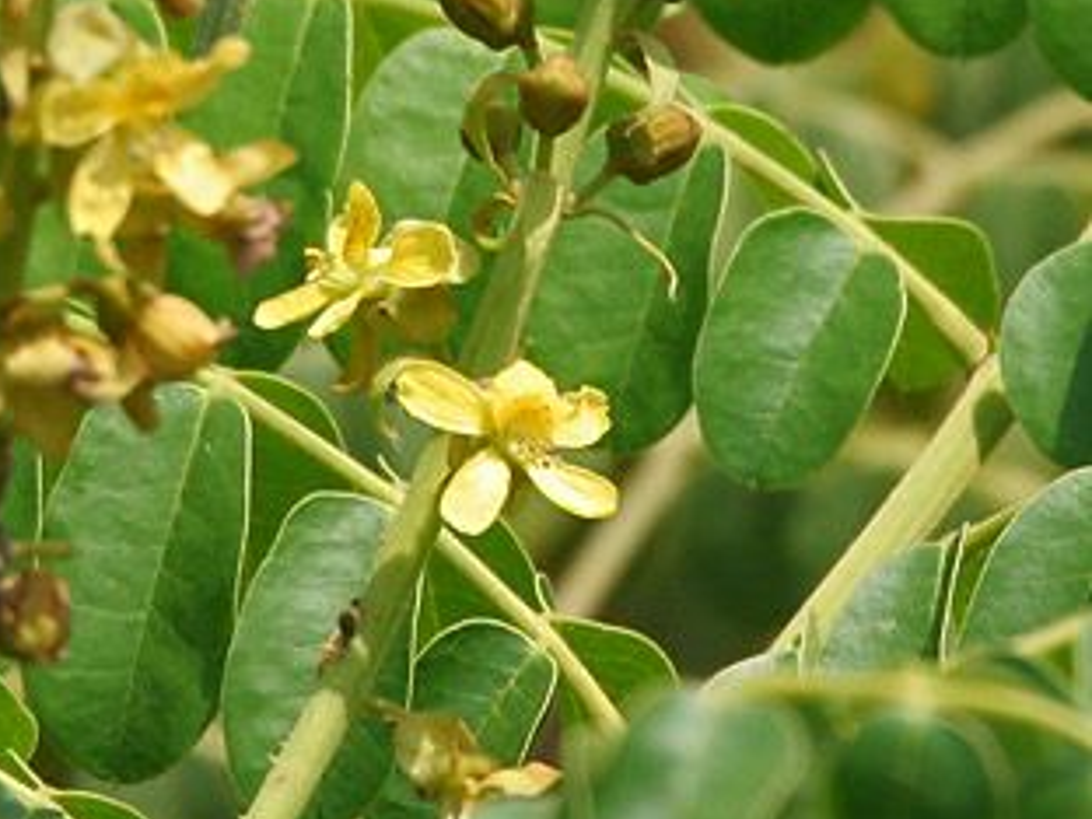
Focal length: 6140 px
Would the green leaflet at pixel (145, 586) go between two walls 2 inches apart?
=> Yep.
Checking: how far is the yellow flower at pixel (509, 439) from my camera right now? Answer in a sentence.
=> The camera's distance to the yellow flower at pixel (509, 439) comes out to 19.3 inches.
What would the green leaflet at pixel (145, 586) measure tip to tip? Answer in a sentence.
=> The span of the green leaflet at pixel (145, 586) along its longest direction is 1.5 inches.
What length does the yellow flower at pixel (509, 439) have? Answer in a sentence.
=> The longest measurement of the yellow flower at pixel (509, 439) is around 0.8 inches.
